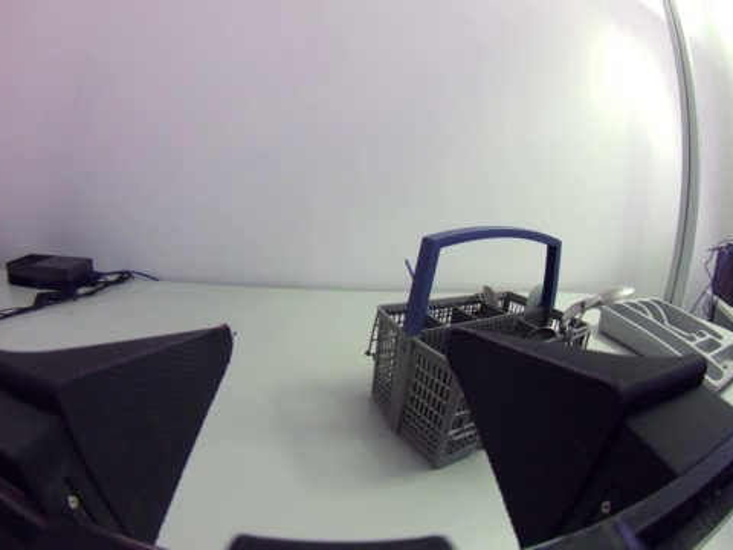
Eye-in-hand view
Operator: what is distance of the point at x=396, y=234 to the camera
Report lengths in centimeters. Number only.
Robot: 81.4
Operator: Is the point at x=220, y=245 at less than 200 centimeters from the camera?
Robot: Yes
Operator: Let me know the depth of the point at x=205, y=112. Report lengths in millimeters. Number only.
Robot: 660
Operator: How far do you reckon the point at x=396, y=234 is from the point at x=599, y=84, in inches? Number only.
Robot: 33.6
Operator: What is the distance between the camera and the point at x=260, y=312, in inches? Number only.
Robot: 24.8
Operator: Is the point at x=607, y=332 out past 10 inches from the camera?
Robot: Yes
